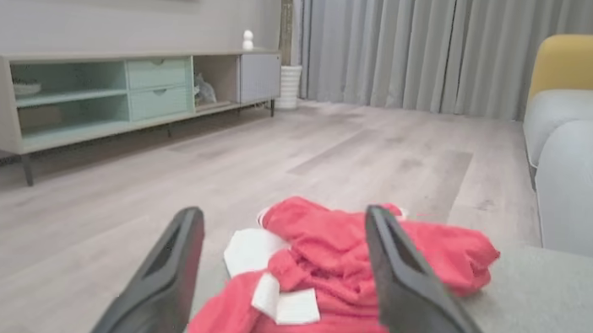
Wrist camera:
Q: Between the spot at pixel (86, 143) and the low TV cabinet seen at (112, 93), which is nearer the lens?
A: the low TV cabinet seen at (112, 93)
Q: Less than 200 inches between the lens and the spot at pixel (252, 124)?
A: yes
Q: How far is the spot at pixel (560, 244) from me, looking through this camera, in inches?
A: 32.8 inches
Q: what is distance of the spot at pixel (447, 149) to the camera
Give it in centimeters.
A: 237.5 centimeters
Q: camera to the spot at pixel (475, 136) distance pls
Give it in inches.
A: 108.3 inches
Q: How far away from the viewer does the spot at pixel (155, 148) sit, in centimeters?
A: 216.5 centimeters
